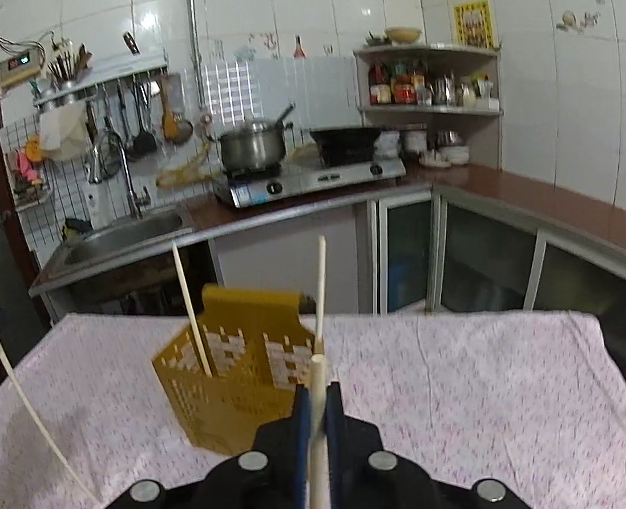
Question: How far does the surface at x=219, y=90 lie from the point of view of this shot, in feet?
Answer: Somewhere near 4.8 ft.

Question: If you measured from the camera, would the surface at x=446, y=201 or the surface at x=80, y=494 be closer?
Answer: The surface at x=80, y=494 is in front.

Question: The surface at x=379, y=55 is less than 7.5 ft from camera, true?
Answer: Yes.

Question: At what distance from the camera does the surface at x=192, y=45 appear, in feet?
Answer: Approximately 4.4 ft.

